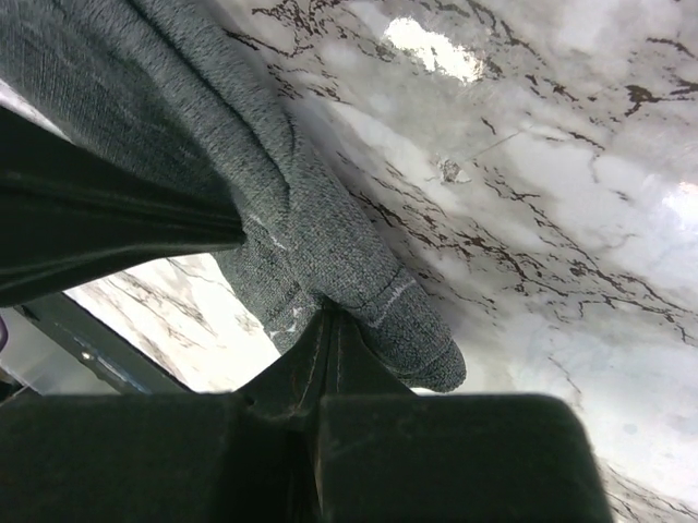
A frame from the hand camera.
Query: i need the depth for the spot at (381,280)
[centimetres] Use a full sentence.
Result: From where the picture was taken, the spot at (381,280) is about 12.8 cm away.
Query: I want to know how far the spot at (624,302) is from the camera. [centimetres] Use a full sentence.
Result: The estimated depth of the spot at (624,302) from the camera is 10.9 cm.
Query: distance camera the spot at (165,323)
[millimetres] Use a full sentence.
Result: The depth of the spot at (165,323) is 271 mm.
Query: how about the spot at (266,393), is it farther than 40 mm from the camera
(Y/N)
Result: Y.
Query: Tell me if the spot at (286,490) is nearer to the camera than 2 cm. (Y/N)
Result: N.
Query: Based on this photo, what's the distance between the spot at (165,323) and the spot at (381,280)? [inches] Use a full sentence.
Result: The straight-line distance between the spot at (165,323) and the spot at (381,280) is 7.6 in.
